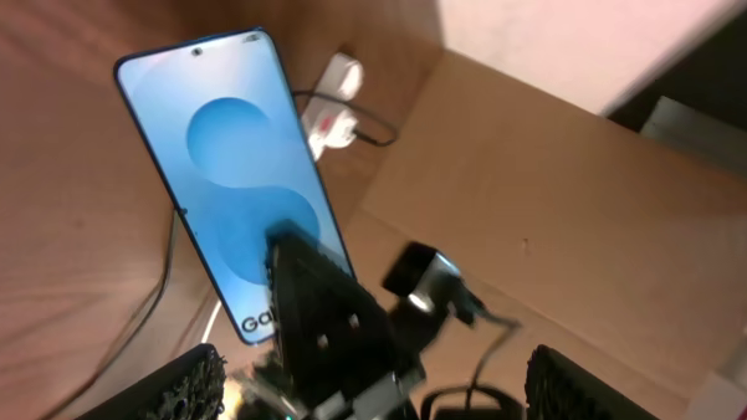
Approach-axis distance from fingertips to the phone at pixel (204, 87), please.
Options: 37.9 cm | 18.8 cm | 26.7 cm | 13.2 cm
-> 13.2 cm
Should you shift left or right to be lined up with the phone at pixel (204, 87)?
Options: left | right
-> left
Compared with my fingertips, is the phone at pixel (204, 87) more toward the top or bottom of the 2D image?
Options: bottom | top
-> top
